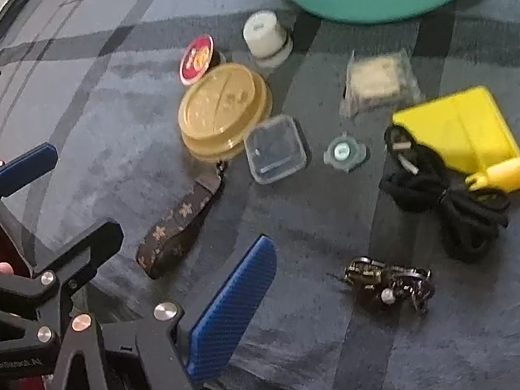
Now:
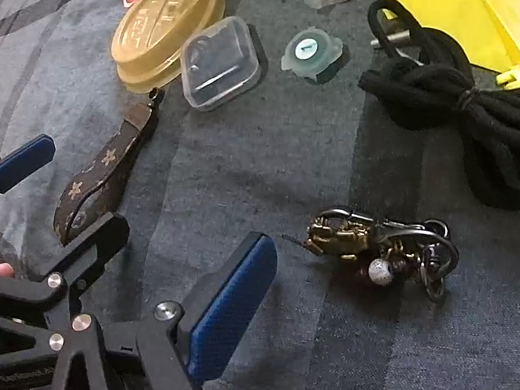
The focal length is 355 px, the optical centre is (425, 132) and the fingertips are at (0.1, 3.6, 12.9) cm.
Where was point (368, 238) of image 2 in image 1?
[381, 276]
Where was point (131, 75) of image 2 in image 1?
[198, 147]
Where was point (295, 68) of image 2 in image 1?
[333, 163]
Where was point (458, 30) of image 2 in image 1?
[443, 142]
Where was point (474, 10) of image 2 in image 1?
[454, 127]
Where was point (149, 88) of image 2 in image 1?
[215, 159]
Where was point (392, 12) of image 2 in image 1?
[399, 130]
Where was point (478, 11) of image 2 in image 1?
[457, 128]
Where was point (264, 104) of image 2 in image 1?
[311, 184]
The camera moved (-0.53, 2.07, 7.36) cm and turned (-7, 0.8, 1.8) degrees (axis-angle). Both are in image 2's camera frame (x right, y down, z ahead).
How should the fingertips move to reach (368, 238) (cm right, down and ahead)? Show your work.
In image 1: (381, 276)
Lens distortion: too large to triangulate
Depth ≈ 10.0 cm
Right of the camera = (x - centre x) · depth / focal length = (368 - 425) · 10.0 / 355 = -1.6 cm
Down from the camera = (y - centre y) · depth / focal length = (238 - 132) · 10.0 / 355 = 3.0 cm
Offset = (right, down, depth) - fingertips = (-1.6, 3.0, 10.0) - (0.1, 3.6, 12.9) = (-1.7, -0.6, -2.9) cm
Would closing now pinch that exact spot? maybe
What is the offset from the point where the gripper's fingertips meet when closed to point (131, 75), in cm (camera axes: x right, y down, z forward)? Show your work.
In image 1: (198, 147)
Lens distortion: too large to triangulate
Depth ≈ 14.1 cm
Right of the camera ≈ -16.0 cm
Down from the camera ≈ -3.1 cm
Offset = (right, down, depth) - fingertips = (-16.0, -3.1, 14.1) - (0.1, 3.6, 12.9) = (-16.1, -6.7, 1.2) cm
Would closing now pinch that exact spot? no
